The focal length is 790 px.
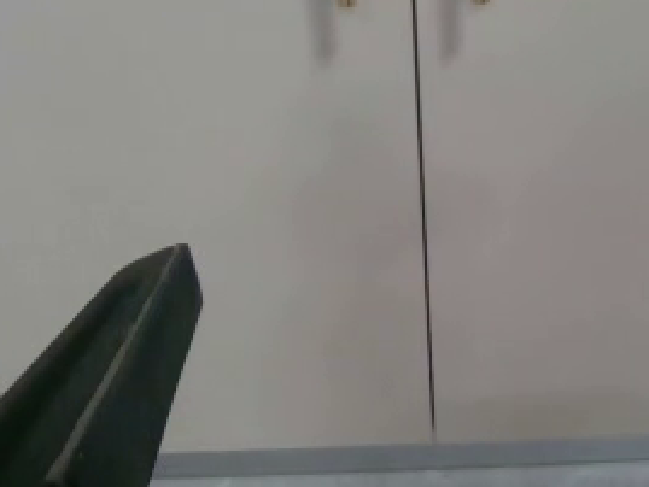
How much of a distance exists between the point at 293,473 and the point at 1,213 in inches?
16.54

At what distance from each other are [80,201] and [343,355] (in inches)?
9.58

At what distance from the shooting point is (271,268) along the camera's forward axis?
2.047ft

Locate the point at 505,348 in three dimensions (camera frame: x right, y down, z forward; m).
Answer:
(0.158, 0.091, 0.664)

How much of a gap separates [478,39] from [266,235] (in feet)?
0.704

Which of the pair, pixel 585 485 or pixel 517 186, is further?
pixel 585 485

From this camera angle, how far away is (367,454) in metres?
0.827

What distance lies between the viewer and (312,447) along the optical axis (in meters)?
0.753

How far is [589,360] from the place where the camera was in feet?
2.185

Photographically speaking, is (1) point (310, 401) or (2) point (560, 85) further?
(1) point (310, 401)

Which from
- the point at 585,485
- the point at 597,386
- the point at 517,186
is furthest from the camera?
the point at 585,485

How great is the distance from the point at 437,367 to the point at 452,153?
8.54 inches

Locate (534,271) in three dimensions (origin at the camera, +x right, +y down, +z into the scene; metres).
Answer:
(0.168, 0.022, 0.611)

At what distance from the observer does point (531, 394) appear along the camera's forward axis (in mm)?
696

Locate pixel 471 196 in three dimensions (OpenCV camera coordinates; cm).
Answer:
(11.0, -3.5, 57.3)

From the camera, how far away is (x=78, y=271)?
0.634m

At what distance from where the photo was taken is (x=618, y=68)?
505mm

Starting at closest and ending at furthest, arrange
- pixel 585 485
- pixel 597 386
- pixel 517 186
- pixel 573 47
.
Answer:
pixel 573 47 → pixel 517 186 → pixel 597 386 → pixel 585 485

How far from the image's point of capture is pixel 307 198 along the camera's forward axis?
58.4 centimetres

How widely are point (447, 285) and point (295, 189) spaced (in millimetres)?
147

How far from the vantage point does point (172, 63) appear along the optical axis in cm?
52.8

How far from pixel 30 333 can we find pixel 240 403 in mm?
183

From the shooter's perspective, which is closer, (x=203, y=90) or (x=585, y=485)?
(x=203, y=90)
